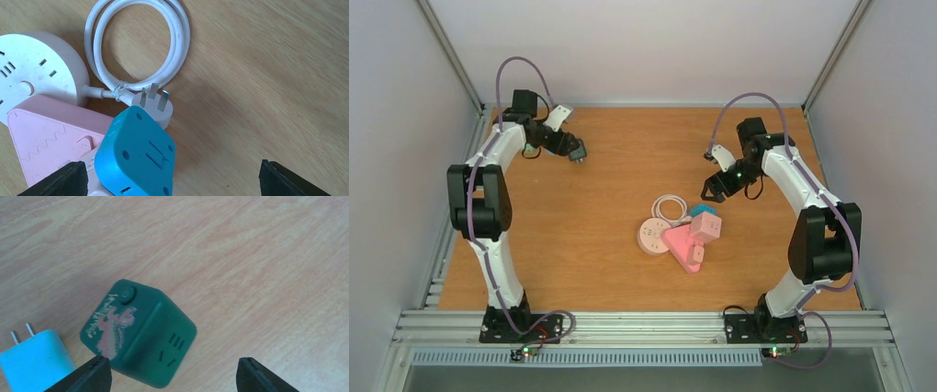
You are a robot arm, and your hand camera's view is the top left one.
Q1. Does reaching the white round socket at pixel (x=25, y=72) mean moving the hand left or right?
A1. left

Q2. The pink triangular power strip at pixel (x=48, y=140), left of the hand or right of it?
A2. left

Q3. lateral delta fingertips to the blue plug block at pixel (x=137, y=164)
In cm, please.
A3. left 2 centimeters

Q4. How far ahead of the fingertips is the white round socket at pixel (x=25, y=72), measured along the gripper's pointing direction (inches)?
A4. 5 inches

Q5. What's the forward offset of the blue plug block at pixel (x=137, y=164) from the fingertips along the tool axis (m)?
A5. 0.03 meters

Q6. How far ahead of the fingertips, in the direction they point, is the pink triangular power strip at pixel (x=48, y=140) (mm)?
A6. 86 millimeters

